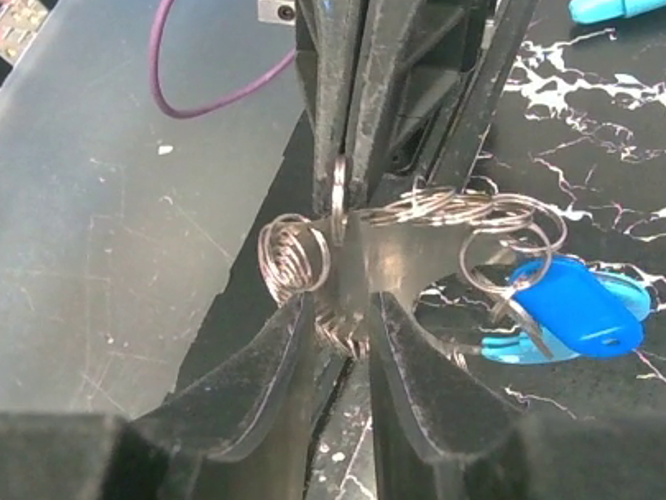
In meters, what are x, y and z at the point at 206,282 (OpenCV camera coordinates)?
(-0.099, 0.025, 0.512)

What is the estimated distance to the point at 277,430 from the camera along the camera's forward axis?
7.6 centimetres

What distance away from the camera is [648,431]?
3.3 centimetres

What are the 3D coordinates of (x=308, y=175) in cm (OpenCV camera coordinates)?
(-2.0, -6.0, 51.7)

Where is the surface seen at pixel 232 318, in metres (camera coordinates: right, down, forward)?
(-0.075, 0.051, 0.491)

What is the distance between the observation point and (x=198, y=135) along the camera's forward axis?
57.6 centimetres

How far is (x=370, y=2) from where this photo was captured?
0.158 metres

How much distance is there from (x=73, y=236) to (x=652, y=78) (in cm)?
49.1

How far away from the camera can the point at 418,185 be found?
0.482 m

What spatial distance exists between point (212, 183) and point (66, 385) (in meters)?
0.200

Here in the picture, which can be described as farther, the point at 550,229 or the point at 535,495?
the point at 550,229

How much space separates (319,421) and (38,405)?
23.8cm

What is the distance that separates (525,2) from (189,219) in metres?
0.328

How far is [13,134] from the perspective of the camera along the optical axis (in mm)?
665

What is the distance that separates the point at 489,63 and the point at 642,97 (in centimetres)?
11.7

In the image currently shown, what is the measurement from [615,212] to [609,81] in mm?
107

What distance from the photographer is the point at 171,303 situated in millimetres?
516

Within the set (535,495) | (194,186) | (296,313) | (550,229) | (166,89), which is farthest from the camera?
(166,89)

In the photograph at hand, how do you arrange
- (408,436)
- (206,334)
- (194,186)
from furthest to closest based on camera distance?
(194,186) > (206,334) > (408,436)

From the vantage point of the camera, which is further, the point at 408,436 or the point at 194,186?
the point at 194,186

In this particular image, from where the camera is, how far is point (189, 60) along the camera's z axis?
619mm

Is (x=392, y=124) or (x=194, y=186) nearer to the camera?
(x=392, y=124)

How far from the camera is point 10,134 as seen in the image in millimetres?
667
